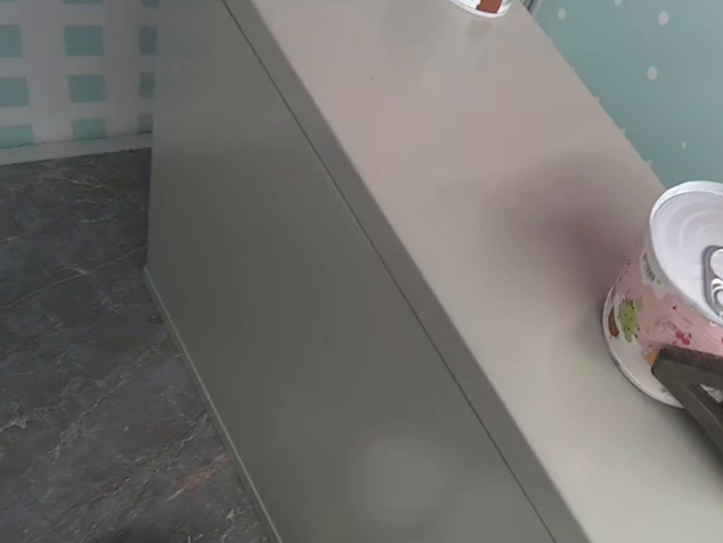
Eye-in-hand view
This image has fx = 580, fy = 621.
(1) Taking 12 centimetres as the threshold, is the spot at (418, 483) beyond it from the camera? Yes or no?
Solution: Yes.
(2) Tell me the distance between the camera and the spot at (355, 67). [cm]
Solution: Approx. 31.5 centimetres.
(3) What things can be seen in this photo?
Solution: A counter, a can with a pull tab, part of another object at the top edge, a dark floor, light blue-green patterned walls and part of a dark gripper.
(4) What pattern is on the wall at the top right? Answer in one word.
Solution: Dots
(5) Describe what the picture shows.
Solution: A tilted view from above shows a dark gripper finger beside a pink can on a smooth greyish counter, with a dark veined floor to the left.
